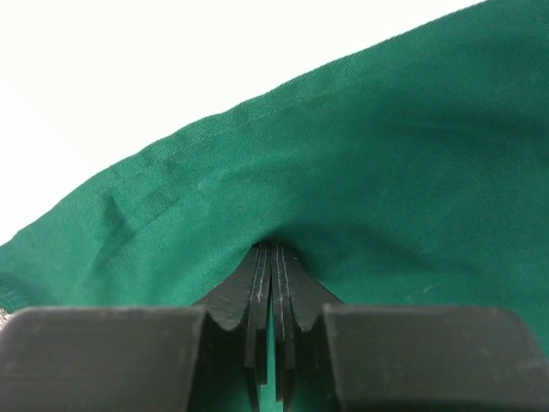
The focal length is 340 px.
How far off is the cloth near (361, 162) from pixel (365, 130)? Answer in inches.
0.5 in
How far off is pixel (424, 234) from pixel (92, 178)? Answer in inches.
5.7 in
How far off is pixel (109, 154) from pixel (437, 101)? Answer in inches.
5.2 in
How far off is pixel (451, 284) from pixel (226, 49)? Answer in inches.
5.1 in
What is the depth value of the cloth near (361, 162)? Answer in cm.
12.6 cm
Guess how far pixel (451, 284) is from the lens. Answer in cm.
14.0 cm
